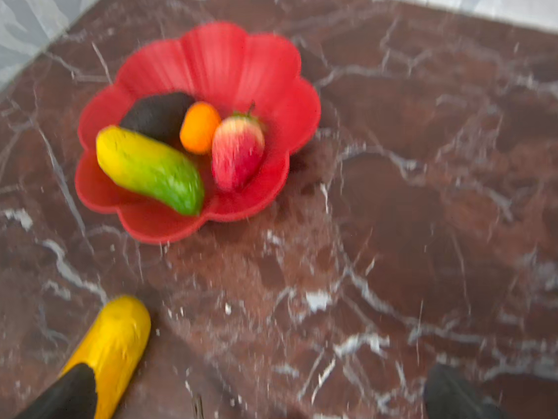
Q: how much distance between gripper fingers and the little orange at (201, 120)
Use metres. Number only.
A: 0.279
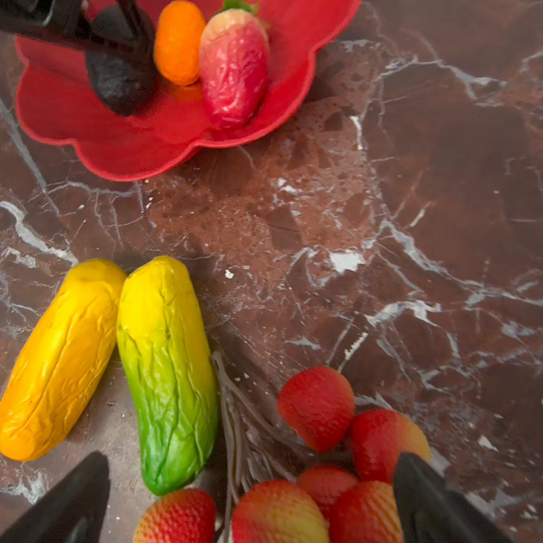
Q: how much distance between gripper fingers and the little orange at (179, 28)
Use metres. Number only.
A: 0.260
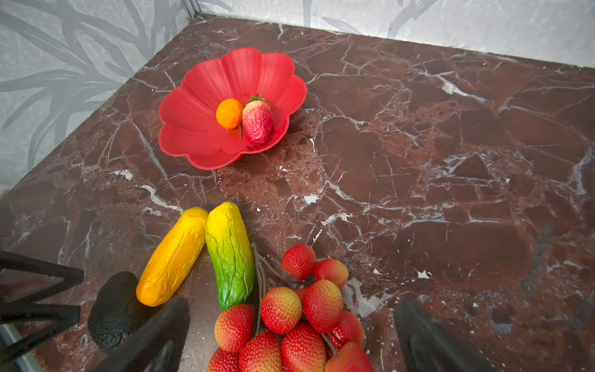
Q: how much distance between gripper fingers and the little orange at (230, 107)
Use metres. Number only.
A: 0.323
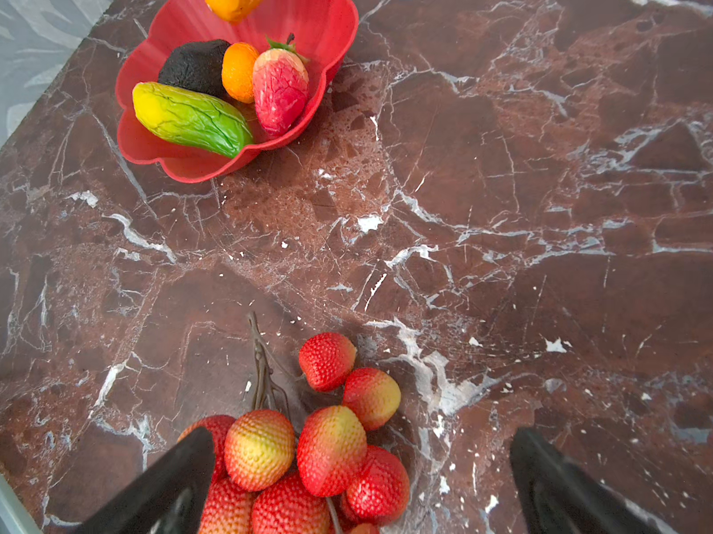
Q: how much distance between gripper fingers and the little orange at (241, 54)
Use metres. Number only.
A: 0.330
